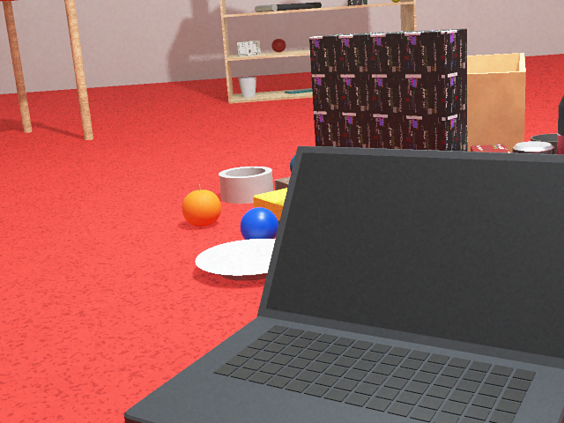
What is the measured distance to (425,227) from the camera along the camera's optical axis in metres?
0.730

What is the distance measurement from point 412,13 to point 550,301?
2.355 meters

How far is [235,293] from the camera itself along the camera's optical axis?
35.01 inches

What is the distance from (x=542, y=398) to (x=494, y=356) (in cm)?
7.8

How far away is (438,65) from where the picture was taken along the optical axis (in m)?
0.882

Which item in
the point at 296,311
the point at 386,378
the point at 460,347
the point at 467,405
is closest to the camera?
the point at 467,405

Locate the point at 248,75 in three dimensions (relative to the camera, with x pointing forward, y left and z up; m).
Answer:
(4.138, 0.189, 0.779)

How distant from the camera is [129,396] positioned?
0.660 meters

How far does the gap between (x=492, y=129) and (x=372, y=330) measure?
50.7cm

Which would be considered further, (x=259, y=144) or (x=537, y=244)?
(x=259, y=144)

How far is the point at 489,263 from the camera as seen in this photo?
0.689 meters

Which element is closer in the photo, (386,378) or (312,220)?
(386,378)

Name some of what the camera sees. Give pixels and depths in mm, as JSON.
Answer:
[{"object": "laptop", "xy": [397, 298], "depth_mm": 719}, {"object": "plate", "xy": [238, 259], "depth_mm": 999}]

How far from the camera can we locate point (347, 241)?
2.512ft

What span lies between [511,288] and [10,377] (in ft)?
1.610

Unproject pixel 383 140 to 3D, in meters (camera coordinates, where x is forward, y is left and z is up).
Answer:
(0.964, -0.136, 0.094)

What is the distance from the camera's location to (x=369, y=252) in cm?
75.0

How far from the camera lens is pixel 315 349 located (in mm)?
696
